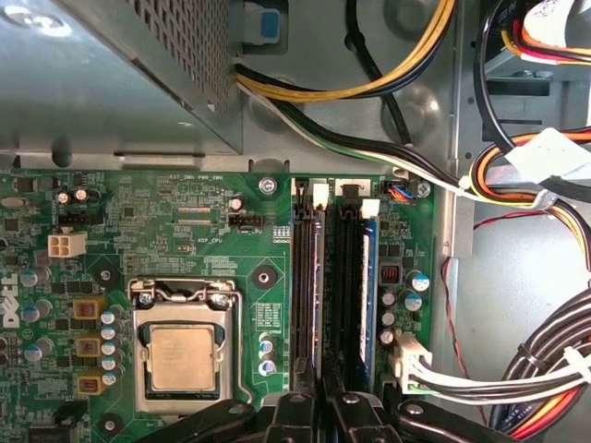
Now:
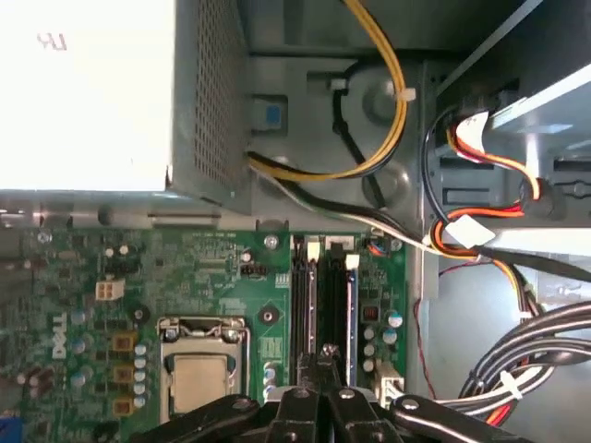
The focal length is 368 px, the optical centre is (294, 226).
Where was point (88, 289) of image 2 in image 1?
[41, 244]
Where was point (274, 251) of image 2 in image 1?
[271, 198]
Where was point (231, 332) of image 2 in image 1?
[219, 297]
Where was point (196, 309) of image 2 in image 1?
[175, 269]
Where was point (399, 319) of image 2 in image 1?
[425, 282]
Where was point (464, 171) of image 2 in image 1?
[511, 98]
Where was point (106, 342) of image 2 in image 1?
[67, 309]
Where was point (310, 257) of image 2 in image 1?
[317, 203]
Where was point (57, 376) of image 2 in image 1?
[10, 348]
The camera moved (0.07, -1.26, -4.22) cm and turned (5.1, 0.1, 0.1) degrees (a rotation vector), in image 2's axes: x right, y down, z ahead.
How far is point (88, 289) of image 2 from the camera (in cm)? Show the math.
Same point in image 1: (41, 244)
Lens distortion: small
Without the rotation = (41, 244) rotated by (-5.1, -0.1, -0.1) degrees = (38, 278)
Shift in x = 38 − 88 = -50 px
Pixels from centre = 38 − 294 = -256 px
Depth = (focal length × move right − pixels from centre × move ahead) / shift = (368 × 0.07 − (-256) × (-4.22)) / (-50) = (25.76 − 1080.32) / (-50) = -1054.56 / (-50) = 21.1 cm
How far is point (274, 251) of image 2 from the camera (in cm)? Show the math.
Same point in image 1: (271, 198)
Lens distortion: small
Without the rotation = (271, 198) rotated by (-5.1, -0.1, -0.1) degrees = (270, 231)
Shift in y = 231 − 251 = -20 px
Pixels from centre = 231 − 226 = 5 px
Depth = (focal length × move down − pixels from centre × move ahead) / shift = (368 × (-1.26) − 5 × (-4.22)) / (-20) = (-463.68 − (-21.1)) / (-20) = -442.58 / (-20) = 22.1 cm
